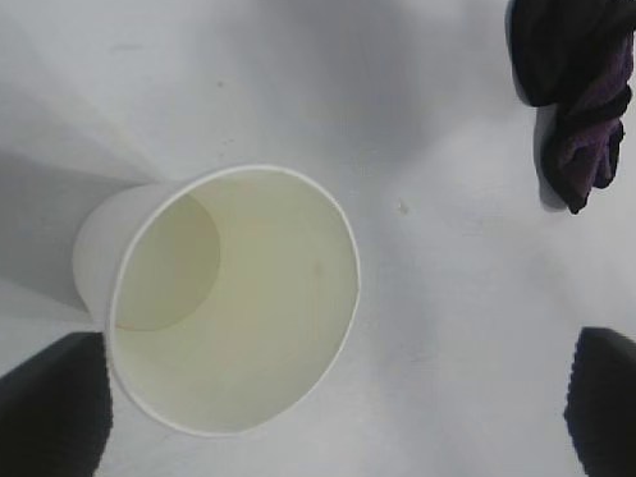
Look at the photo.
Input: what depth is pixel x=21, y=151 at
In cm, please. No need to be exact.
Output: 20cm.
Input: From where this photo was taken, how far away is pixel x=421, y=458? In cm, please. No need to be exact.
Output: 31cm.
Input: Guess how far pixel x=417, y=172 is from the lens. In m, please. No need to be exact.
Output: 0.29m.
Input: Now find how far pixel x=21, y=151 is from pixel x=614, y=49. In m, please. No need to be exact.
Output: 0.27m.
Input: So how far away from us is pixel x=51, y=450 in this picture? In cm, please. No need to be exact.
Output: 10cm.
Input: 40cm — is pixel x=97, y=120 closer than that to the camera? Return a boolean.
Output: True
